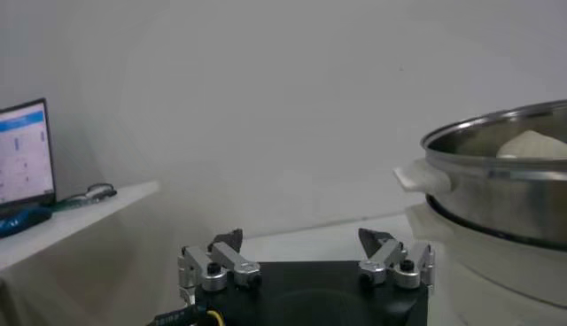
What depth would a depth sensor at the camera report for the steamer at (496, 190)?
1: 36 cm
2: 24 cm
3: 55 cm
2

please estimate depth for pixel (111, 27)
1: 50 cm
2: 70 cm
2

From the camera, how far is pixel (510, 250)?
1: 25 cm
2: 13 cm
1

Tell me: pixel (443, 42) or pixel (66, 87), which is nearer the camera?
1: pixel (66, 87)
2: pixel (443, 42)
2

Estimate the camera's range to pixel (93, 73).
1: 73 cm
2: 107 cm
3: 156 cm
1

